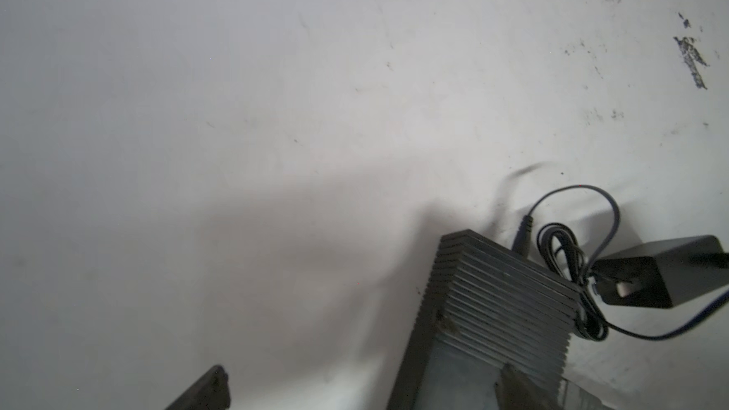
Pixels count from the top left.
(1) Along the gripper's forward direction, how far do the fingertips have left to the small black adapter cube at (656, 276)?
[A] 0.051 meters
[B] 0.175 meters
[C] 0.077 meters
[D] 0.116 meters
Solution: A
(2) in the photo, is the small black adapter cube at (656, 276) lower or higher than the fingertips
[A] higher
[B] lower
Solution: A
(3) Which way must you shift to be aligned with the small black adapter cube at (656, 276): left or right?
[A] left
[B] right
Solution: B
